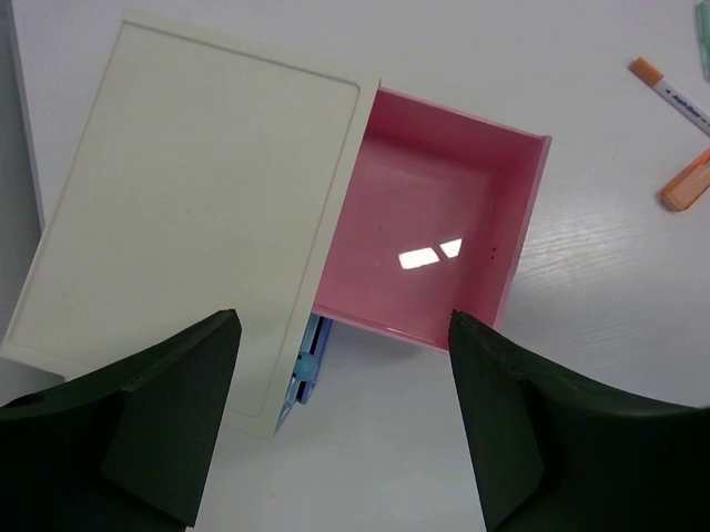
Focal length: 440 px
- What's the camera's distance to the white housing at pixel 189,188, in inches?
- The white housing at pixel 189,188 is at a depth of 10 inches.
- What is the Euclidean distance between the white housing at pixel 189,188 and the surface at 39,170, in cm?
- A straight line from the white housing at pixel 189,188 to the surface at 39,170 would be 28 centimetres long.
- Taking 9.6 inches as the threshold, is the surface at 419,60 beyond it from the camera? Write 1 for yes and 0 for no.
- 1
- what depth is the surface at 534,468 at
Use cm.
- In camera coordinates, the surface at 534,468 has a depth of 8 centimetres.
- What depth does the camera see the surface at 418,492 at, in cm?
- The camera is separated from the surface at 418,492 by 40 centimetres.
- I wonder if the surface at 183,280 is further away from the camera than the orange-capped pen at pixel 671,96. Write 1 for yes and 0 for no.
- 0
